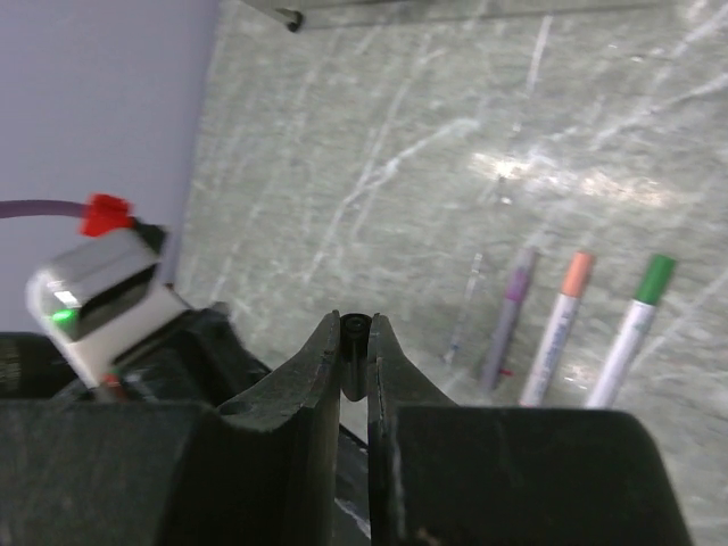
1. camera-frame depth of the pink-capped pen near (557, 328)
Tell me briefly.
Somewhere near 306 mm.
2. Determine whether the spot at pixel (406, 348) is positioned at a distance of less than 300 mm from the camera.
No.
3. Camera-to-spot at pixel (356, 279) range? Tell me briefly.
I'd say 445 mm.
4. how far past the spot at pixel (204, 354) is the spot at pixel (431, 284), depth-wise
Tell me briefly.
My estimate is 156 mm.
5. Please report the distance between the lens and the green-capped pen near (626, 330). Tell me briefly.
276 mm, roughly.
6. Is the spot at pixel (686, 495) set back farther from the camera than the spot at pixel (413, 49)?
No.
